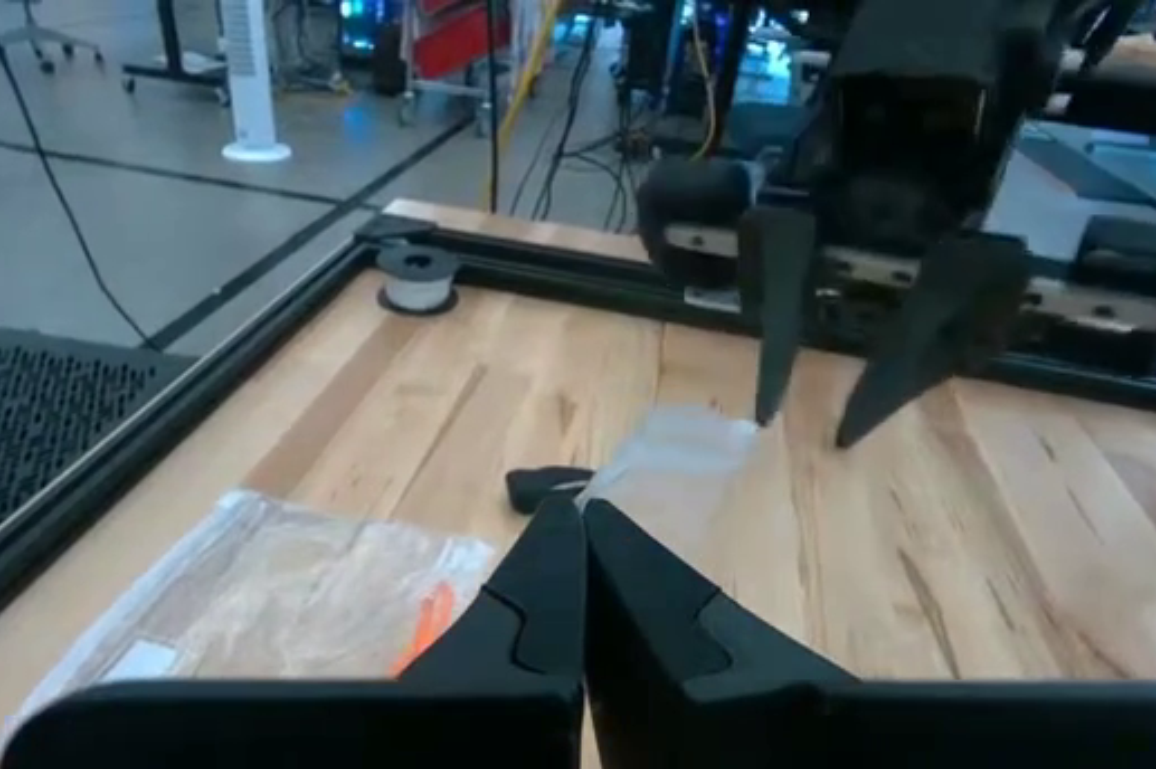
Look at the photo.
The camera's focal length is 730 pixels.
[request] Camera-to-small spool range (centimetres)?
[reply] 58.5
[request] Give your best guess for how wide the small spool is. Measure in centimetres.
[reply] 5.4
